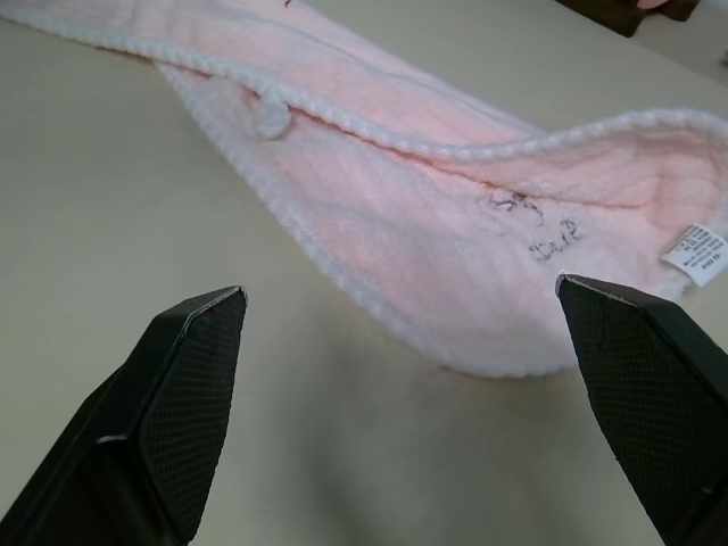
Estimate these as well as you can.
distance camera to the small tag seen at [694, 245] = 0.194 m
more distant: the point at [444, 96] or the point at [281, 266] = the point at [444, 96]
more distant of the point at [352, 516] / the point at [412, 175] = the point at [412, 175]
the point at [178, 118] camera distance = 0.227 m
farther one between the point at [647, 321] and the point at [360, 134] = the point at [360, 134]
